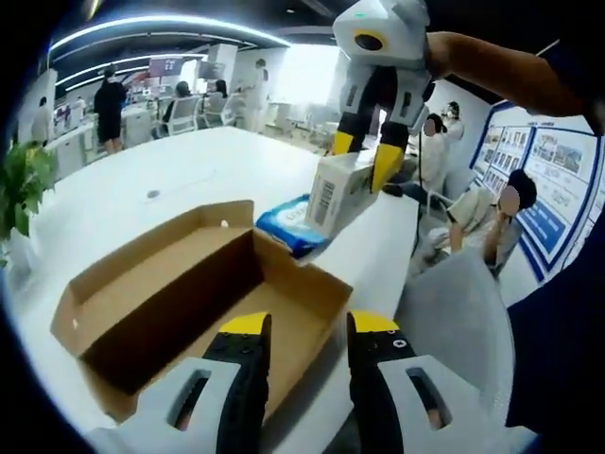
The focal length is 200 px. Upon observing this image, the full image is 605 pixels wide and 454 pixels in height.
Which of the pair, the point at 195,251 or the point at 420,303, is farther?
the point at 420,303

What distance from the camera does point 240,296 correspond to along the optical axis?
0.866 feet

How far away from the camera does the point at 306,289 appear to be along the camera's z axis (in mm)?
254

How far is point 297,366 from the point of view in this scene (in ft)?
0.657

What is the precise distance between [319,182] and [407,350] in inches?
4.91

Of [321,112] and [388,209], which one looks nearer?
[388,209]

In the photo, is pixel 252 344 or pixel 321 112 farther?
pixel 321 112

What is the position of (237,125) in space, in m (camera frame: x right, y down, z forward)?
(-1.414, -1.944, 3.369)

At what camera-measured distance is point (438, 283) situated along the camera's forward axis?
28.1cm

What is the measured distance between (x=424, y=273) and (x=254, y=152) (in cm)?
72.2

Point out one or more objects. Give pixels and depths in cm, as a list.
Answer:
- small white carton [338,193]: 14.4 cm
- blue-and-white soft pack [296,225]: 37.2 cm
- open cardboard shoe box [198,292]: 20.3 cm
- white tabletop [169,169]: 51.6 cm

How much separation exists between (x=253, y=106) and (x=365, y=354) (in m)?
3.802

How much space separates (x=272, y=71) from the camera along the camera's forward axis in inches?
153.66

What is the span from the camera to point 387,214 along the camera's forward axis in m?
0.574

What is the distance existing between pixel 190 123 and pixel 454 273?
3.044 metres

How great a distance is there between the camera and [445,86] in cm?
246.1

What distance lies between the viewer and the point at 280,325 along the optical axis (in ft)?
0.795

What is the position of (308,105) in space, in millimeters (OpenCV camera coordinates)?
(-36, -2823, 4119)
